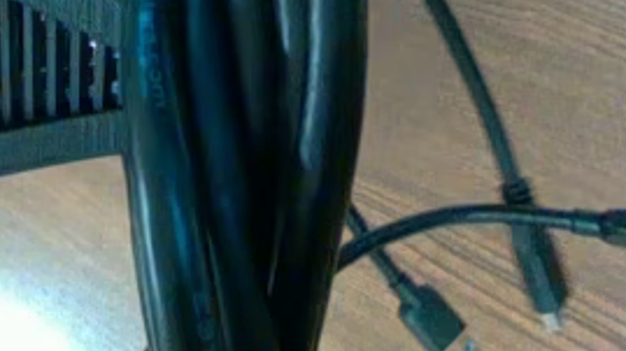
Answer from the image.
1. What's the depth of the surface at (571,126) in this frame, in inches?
Roughly 17.9 in.
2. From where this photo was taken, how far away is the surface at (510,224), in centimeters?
It's about 44.1 cm away.
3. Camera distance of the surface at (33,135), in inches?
About 5.6 in from the camera.
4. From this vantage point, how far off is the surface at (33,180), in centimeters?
Around 58.9 cm.
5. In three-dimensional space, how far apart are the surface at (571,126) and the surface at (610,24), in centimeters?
Roughly 7.0 cm in a straight line.
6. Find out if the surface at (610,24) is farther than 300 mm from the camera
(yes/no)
Yes.
